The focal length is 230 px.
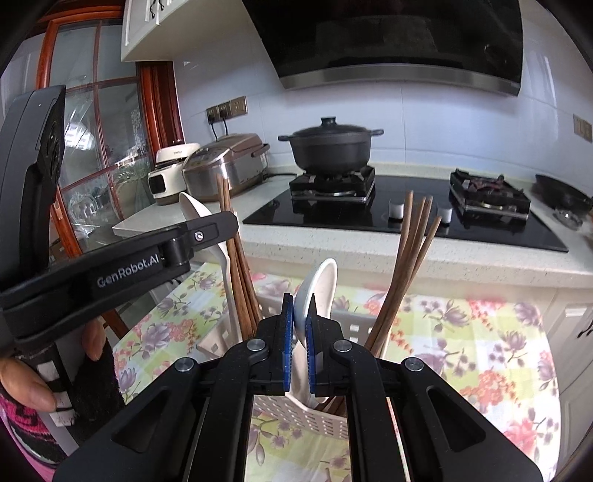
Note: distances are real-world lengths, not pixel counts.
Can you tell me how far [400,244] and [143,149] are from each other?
147.8 cm

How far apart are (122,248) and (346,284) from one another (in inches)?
16.15

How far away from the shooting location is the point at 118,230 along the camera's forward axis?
31.10 inches

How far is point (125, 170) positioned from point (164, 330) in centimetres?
127.4

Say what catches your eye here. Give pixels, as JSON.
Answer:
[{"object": "spoon", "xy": [315, 293]}]

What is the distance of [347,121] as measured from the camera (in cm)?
79.0

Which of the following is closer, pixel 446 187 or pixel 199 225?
pixel 199 225

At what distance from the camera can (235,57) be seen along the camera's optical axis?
30.60 inches

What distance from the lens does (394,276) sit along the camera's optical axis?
0.502ft

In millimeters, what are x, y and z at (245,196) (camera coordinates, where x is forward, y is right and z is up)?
(762, -182, 168)

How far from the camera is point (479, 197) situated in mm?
418

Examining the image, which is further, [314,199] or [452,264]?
[314,199]

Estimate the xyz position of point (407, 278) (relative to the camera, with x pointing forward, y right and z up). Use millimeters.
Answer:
(145, 75, -23)

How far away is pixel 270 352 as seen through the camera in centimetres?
7.8

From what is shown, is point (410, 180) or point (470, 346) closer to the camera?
point (470, 346)

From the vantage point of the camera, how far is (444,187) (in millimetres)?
596

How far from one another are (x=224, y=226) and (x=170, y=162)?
35.81 inches

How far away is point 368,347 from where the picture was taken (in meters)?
0.161
